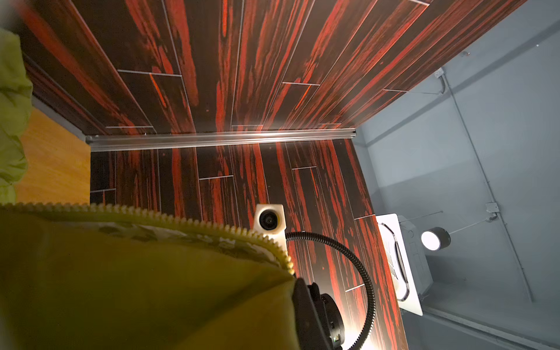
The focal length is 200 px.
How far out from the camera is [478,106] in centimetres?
203.2

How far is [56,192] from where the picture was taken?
15.90 inches

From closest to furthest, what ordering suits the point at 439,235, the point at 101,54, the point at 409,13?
the point at 101,54
the point at 409,13
the point at 439,235

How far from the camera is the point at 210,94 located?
19.26 inches

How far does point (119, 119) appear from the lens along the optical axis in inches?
20.39

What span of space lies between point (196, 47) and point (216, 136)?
1.139 feet

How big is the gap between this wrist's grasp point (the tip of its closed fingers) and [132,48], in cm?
45.0

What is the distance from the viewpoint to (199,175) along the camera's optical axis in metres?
0.66

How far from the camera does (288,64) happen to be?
17.48 inches

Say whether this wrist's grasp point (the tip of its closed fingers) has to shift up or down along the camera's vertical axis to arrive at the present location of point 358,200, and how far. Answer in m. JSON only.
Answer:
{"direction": "down", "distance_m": 0.036}

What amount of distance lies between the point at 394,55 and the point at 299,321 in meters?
0.59

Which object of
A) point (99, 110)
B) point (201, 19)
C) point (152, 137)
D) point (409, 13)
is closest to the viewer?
point (201, 19)

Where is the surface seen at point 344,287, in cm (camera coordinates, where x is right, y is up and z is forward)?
(20.4, -37.1, 72.1)

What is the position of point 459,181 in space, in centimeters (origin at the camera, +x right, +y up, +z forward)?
(190.2, -2.5, 220.0)

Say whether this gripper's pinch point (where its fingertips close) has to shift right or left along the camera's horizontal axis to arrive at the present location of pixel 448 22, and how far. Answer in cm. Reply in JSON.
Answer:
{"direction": "right", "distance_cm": 33.5}

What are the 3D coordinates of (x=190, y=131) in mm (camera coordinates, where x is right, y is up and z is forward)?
(-326, 144, 647)

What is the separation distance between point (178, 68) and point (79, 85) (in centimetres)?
20.0

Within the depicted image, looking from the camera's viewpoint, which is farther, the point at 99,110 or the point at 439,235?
the point at 439,235

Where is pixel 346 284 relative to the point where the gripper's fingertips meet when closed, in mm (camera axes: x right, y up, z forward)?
(210, -313, 629)

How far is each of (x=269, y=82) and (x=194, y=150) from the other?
0.36 metres

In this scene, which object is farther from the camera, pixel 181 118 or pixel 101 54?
pixel 181 118

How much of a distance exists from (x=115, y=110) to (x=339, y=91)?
59.3cm

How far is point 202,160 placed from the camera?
67.6cm

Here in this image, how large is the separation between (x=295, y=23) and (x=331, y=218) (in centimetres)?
60.4

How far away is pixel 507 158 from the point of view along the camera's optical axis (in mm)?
1854

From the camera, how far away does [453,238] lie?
2280 mm

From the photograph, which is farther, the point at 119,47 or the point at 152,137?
the point at 152,137
